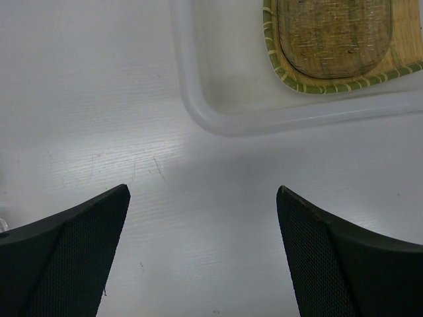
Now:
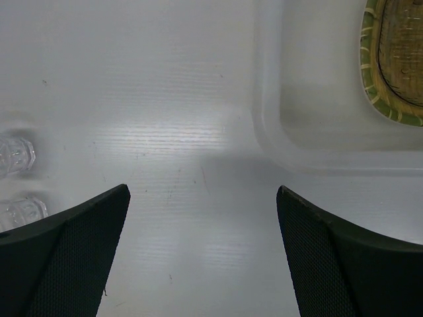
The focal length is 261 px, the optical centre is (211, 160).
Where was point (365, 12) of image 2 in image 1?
[263, 11]
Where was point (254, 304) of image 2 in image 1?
[222, 273]
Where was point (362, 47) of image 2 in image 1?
[266, 38]
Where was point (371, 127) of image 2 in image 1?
[289, 102]
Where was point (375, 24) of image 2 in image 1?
[273, 19]
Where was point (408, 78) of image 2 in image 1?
[308, 59]
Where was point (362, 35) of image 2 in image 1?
[264, 28]
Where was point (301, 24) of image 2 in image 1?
[218, 25]
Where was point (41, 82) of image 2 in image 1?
out of view
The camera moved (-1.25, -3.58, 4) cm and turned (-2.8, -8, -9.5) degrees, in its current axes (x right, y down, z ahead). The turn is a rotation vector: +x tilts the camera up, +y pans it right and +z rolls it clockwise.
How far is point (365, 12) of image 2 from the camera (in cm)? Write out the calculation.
In image 1: (263, 11)
Lens distortion: small
Without the rotation = (263, 11) rotated by (2.8, 8, 9.5) degrees = (332, 1)
Shift in x = 332 - 365 = -33 px
Pixels from centre = 332 - 211 = 121 px
Depth = (focal length * move right - pixels from centre * move ahead) / shift = (261 * (-1.25) - 121 * 4) / (-33) = (-326.25 - 484) / (-33) = -810.25 / (-33) = 24.6 cm
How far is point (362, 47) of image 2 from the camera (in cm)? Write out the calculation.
In image 1: (266, 38)
Lens distortion: small
Without the rotation = (266, 38) rotated by (2.8, 8, 9.5) degrees = (330, 31)
Shift in x = 330 - 362 = -32 px
Pixels from centre = 330 - 211 = 119 px
Depth = (focal length * move right - pixels from centre * move ahead) / shift = (261 * (-1.25) - 119 * 4) / (-32) = (-326.25 - 476) / (-32) = -802.25 / (-32) = 25.1 cm
